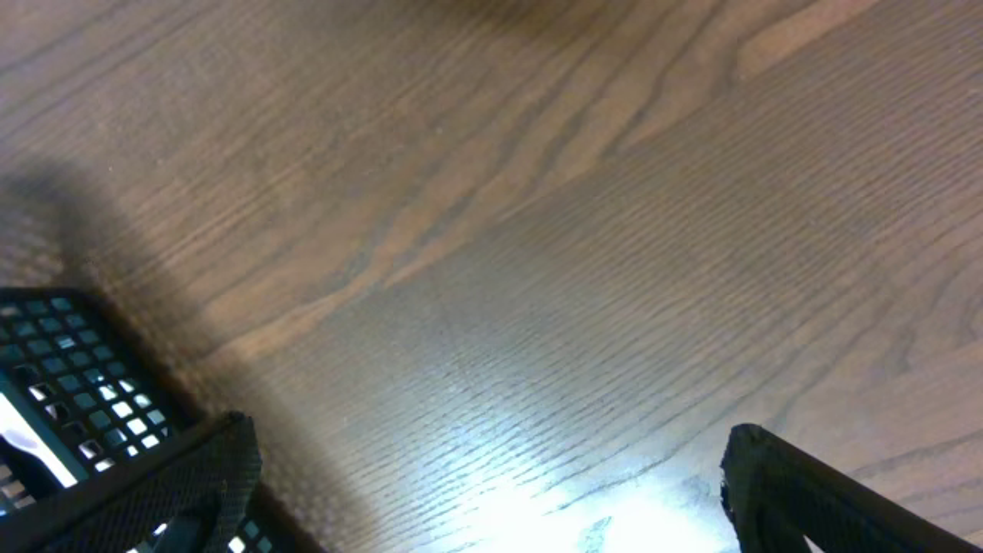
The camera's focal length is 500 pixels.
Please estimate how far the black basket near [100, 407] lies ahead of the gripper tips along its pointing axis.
13.6 cm.
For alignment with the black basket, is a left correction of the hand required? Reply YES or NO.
YES.
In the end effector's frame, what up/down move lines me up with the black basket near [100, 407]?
Down by 10.2 cm.
